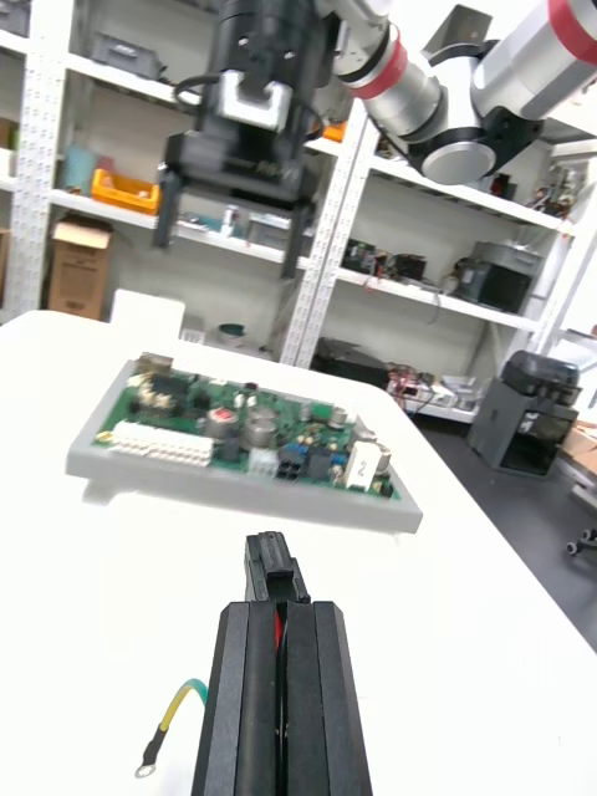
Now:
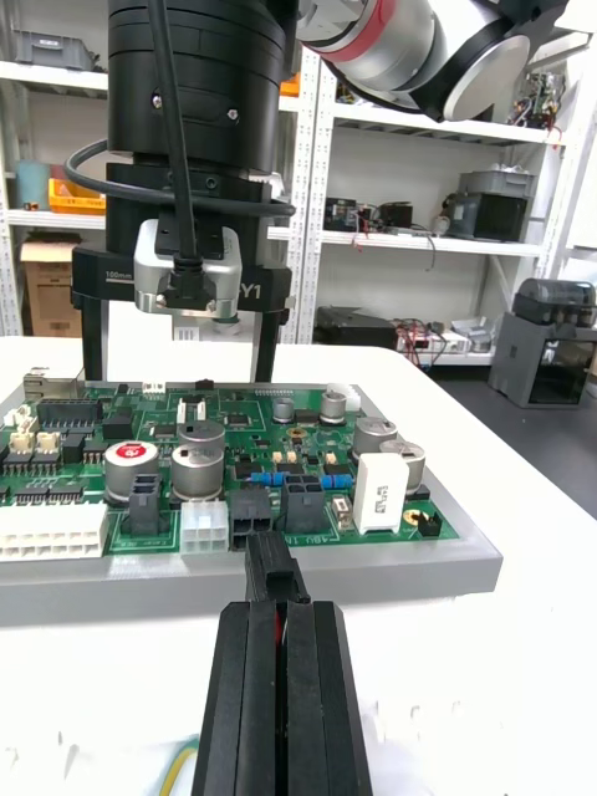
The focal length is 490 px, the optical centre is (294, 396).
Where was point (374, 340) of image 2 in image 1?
[368, 378]
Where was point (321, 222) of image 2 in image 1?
[339, 259]
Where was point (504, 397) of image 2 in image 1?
[478, 456]
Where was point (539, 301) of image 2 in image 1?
[526, 373]
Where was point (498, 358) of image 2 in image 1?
[479, 418]
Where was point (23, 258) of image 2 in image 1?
[55, 235]
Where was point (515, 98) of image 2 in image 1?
[537, 184]
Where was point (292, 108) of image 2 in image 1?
[334, 152]
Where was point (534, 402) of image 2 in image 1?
[505, 466]
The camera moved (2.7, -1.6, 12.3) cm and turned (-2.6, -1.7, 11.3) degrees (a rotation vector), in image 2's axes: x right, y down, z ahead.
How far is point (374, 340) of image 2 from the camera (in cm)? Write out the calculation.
Match in image 1: (368, 378)
Lens distortion: small
Corrected for the turn = (368, 378) rotated by (2.6, 1.7, -11.3) degrees = (376, 340)
Shift in x = 376 − 374 = 2 px, too small to triangulate
Estimated depth ≈ 279.2 cm
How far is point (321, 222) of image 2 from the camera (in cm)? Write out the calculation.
Match in image 1: (339, 259)
Lens distortion: small
Corrected for the turn = (339, 259) rotated by (2.6, 1.7, -11.3) degrees = (324, 227)
Shift in y = 227 − 222 = 5 px, too small to triangulate
Estimated depth ≈ 239.6 cm
